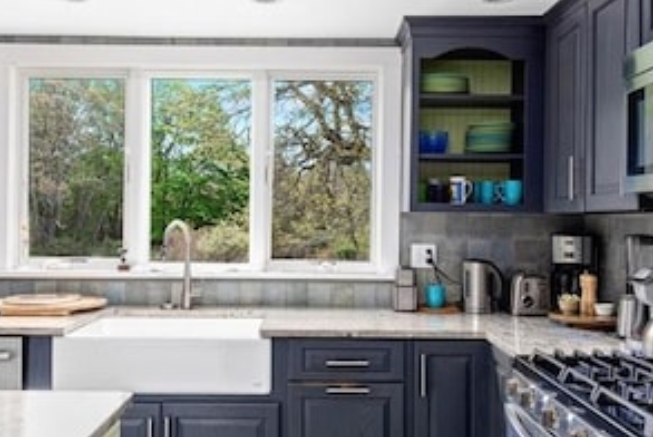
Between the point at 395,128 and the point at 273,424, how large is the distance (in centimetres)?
157

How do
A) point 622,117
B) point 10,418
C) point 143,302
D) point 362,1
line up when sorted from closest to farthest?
point 10,418
point 622,117
point 362,1
point 143,302

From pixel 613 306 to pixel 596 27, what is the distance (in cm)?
115

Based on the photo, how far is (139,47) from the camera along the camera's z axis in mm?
3578

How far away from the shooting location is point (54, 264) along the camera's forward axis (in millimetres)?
3634

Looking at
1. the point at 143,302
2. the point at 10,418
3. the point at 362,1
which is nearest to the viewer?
the point at 10,418

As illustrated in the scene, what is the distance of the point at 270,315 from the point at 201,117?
1112 millimetres

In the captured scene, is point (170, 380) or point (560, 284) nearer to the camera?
point (170, 380)

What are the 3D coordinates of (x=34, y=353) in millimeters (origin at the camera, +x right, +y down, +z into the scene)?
(-1173, 539, 2870)

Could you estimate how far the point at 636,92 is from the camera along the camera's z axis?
2329 mm

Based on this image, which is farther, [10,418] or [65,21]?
[65,21]

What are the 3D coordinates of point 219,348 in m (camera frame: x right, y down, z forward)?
(-0.43, 0.52, 2.86)

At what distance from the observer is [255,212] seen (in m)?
3.67

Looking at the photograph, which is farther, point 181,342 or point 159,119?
point 159,119

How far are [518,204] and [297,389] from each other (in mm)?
1320

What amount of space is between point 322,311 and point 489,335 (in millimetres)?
928

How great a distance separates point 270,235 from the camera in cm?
368

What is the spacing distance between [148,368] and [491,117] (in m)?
2.02

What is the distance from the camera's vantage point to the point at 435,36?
3290mm

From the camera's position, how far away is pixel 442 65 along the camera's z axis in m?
3.58

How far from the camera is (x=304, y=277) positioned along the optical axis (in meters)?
3.59

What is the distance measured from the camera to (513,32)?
10.8 feet

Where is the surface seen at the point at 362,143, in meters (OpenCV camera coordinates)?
(0.18, -0.38, 3.70)
